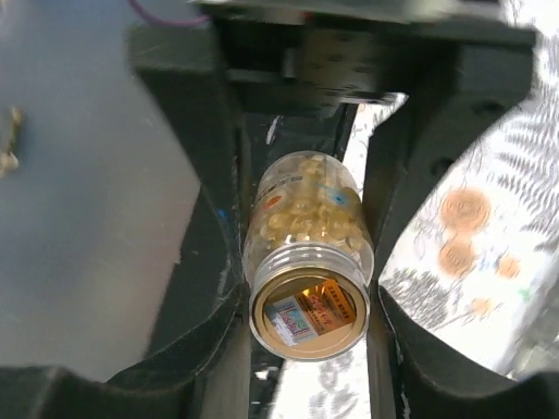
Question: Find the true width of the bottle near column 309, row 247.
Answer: 4.7 cm

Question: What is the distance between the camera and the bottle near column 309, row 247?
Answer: 14.0 cm

